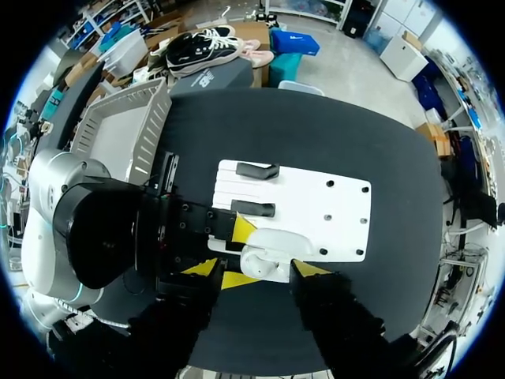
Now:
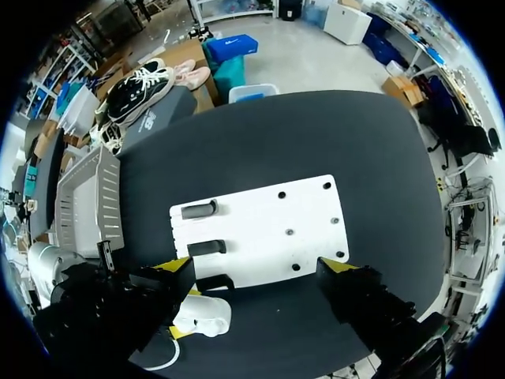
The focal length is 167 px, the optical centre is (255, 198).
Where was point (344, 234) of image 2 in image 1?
[366, 237]
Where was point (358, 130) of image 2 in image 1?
[396, 156]
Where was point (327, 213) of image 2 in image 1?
[359, 213]
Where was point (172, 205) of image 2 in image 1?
[223, 159]
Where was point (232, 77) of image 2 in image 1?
[287, 70]
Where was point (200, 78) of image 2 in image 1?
[262, 60]
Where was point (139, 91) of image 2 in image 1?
[205, 49]
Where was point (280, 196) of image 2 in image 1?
[328, 184]
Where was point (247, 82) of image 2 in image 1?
[297, 79]
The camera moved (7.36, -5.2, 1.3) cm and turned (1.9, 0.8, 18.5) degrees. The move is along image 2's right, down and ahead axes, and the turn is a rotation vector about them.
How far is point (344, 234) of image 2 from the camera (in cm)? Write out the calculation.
In image 1: (366, 237)
Lens distortion: too large to triangulate
Depth ≈ 25.5 cm
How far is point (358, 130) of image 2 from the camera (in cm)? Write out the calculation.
In image 1: (396, 156)
Lens distortion: too large to triangulate
Depth ≈ 29.0 cm
